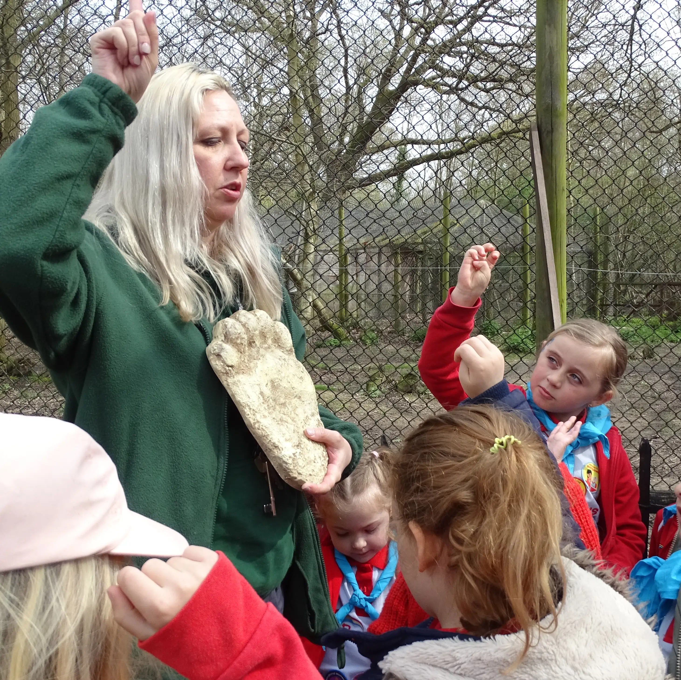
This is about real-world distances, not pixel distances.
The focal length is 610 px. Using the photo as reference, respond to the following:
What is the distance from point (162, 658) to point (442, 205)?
141 inches

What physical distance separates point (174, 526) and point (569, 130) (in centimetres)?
315

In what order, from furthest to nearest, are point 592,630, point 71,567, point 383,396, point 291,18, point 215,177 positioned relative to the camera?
point 383,396 > point 291,18 > point 215,177 > point 592,630 > point 71,567

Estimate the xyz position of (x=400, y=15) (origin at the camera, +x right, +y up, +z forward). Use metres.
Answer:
(0.32, 1.71, 3.19)

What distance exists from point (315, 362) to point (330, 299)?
2.98ft

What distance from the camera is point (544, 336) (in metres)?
2.62

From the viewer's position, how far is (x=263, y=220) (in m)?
3.45

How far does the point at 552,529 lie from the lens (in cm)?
109

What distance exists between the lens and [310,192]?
3.99 metres

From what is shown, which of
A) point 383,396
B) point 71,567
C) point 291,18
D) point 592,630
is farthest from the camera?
point 383,396

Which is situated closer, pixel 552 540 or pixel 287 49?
pixel 552 540

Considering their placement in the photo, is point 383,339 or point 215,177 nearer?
point 215,177

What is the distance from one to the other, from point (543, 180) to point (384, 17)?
1323mm

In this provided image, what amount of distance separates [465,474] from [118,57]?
1.07 m

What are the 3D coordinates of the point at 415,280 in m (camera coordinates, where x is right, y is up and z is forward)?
(0.97, 0.77, 7.87)

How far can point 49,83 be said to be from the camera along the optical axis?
323cm

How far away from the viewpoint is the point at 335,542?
209 centimetres

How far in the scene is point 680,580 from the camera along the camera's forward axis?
5.27 feet

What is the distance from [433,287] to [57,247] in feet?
25.6

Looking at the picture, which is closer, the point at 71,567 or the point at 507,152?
the point at 71,567

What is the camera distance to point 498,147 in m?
3.38

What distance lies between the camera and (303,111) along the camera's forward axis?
3631mm

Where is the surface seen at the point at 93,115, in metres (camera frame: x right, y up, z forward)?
(-0.45, 0.41, 1.12)
